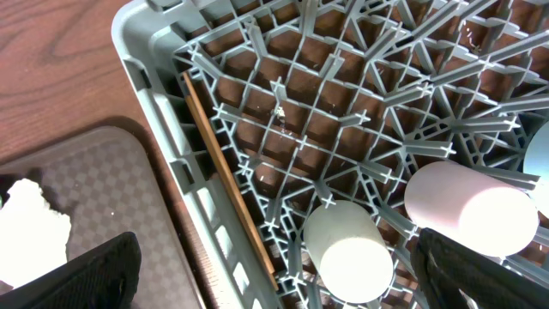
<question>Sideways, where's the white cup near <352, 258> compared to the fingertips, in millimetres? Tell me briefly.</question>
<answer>Around 63 millimeters to the right.</answer>
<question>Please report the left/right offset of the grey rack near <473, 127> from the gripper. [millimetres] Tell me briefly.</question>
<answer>Maybe 198 millimeters to the right.</answer>
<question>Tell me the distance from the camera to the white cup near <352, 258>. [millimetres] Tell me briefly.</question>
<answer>Close to 220 millimeters.</answer>
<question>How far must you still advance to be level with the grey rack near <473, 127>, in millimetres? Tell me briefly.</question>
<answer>188 millimeters along the approach axis.</answer>
